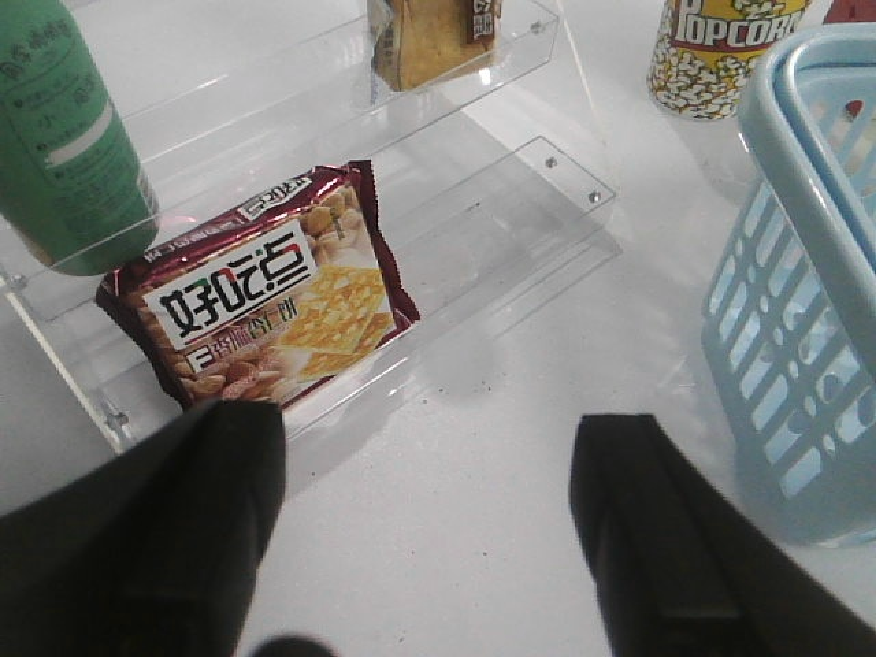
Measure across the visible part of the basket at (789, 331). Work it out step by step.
Physical span ≈ 25.5 cm
Edges: (789, 39), (789, 539)
Span in pixels = 539 - 39 = 500 px
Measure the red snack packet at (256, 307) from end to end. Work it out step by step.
Physical span ≈ 13.8 cm
Edges: (150, 362), (385, 241)
Span in pixels = √((385 - 150)² + (362 - 241)²) = 264 px
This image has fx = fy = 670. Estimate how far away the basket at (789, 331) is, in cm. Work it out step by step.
Distance from the camera = focal length × physical span / span in pixels = 670 × 25.5 / 500 = 34.2 cm
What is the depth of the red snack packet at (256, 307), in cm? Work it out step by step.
Distance from the camera = focal length × physical span / span in pixels = 670 × 13.8 / 264 = 35.0 cm
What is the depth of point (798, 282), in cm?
30.8
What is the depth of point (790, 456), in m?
0.339
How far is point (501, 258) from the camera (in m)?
0.478
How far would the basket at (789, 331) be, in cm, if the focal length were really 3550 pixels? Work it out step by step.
Distance from the camera = focal length × physical span / span in pixels = 3550 × 25.5 / 500 = 181.1 cm
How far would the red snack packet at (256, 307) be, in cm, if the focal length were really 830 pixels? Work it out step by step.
Distance from the camera = focal length × physical span / span in pixels = 830 × 13.8 / 264 = 43.4 cm
